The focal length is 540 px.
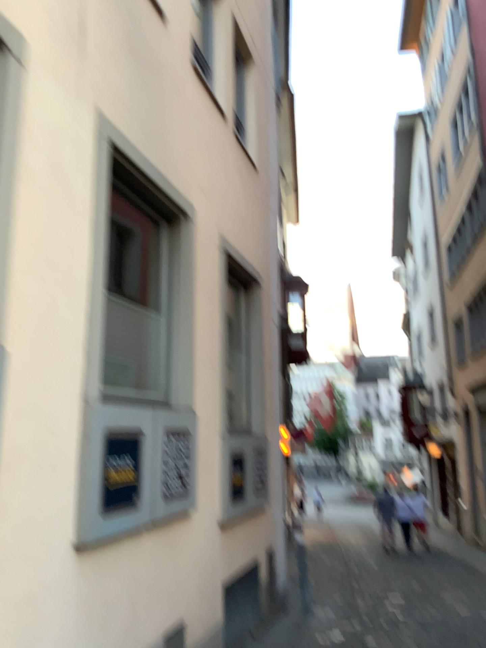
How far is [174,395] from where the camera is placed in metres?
4.03

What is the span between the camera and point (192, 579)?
401cm

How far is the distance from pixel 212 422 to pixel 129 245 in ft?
5.48

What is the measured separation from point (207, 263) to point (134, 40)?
1798 mm

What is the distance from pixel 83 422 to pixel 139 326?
4.13ft

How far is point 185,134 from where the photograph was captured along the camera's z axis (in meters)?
4.46

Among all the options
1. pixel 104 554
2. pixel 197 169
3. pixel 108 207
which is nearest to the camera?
pixel 104 554

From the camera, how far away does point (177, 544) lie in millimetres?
3785

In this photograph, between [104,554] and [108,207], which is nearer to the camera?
[104,554]

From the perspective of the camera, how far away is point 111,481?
2955 mm

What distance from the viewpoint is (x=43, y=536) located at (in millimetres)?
2457

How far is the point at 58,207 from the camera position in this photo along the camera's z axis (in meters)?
2.72

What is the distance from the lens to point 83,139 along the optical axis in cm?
300

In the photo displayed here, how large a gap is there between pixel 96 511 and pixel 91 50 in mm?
2601

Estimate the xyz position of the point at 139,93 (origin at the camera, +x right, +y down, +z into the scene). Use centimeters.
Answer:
(-71, -155, 371)

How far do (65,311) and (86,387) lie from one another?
0.41 meters

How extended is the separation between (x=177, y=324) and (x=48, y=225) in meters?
1.66

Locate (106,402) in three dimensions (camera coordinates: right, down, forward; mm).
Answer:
(-761, 479, 3010)

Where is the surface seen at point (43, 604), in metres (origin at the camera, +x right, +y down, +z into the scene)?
(-0.90, 1.30, 2.43)

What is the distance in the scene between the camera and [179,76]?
4.50m

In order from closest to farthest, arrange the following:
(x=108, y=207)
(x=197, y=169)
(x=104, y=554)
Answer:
1. (x=104, y=554)
2. (x=108, y=207)
3. (x=197, y=169)
